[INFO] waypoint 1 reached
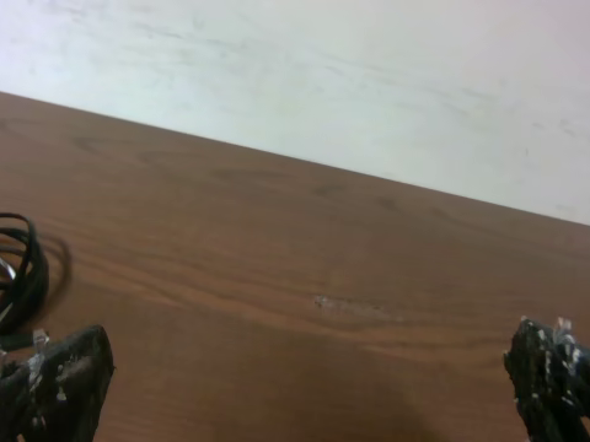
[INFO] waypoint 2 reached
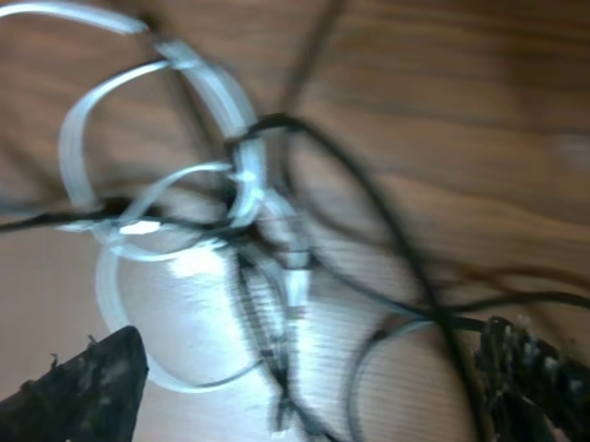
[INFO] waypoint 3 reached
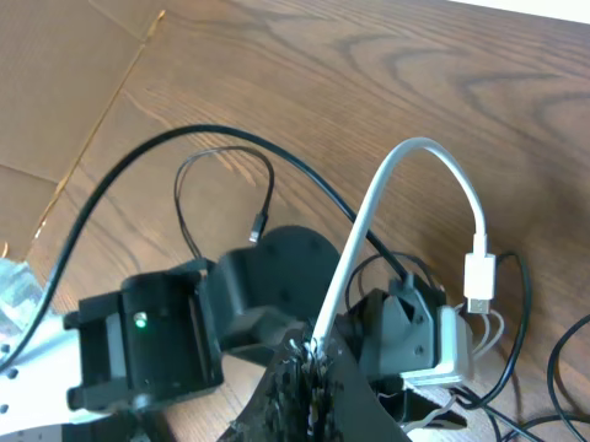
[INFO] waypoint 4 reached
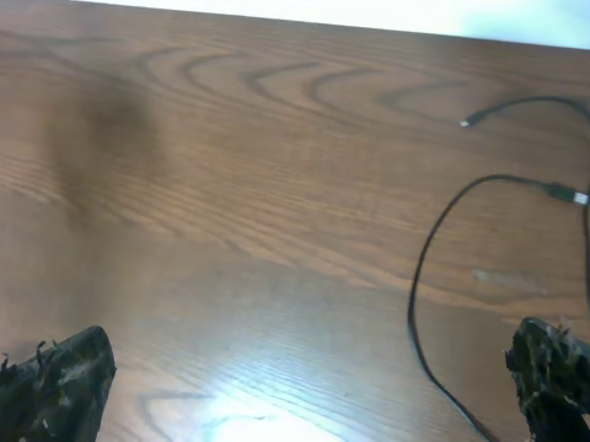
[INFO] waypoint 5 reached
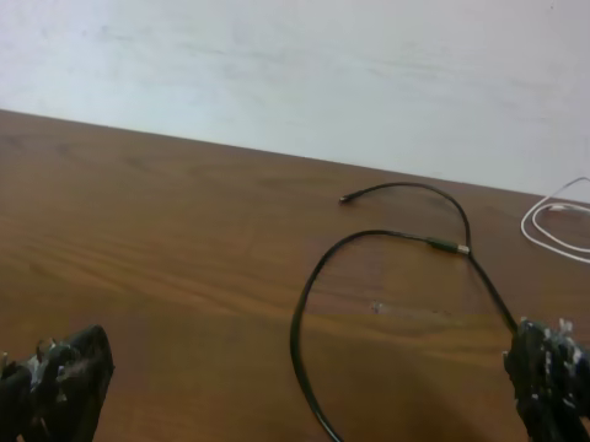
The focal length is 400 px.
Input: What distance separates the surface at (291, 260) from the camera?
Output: About 398 millimeters.
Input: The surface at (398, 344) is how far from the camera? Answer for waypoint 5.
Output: Close to 318 millimeters.
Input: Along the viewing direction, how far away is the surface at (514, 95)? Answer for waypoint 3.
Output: I'd estimate 449 millimeters.
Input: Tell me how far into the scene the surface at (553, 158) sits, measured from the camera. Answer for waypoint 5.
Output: About 558 millimeters from the camera.
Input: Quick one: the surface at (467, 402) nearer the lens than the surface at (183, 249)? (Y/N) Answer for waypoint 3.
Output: Y
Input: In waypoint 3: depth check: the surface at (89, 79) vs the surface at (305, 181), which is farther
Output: My answer is the surface at (89, 79).
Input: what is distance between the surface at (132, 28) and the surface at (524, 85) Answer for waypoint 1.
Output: Around 546 millimeters, point to point.
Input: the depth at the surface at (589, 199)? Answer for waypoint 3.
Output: Maybe 387 millimeters.
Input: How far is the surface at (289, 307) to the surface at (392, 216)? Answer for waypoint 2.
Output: Straight line: 71 millimeters.
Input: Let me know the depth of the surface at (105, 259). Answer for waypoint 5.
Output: 377 millimeters.
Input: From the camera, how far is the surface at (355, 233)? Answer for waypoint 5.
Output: Roughly 446 millimeters.
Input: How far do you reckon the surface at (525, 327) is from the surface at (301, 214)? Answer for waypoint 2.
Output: Around 123 millimeters, point to point.
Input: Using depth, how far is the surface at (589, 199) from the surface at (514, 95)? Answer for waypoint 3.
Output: Close to 144 millimeters.
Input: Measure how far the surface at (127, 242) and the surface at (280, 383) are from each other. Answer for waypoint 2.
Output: They're about 114 millimeters apart.
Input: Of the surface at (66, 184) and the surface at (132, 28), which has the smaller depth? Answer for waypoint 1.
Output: The surface at (66, 184) is closer to the camera.
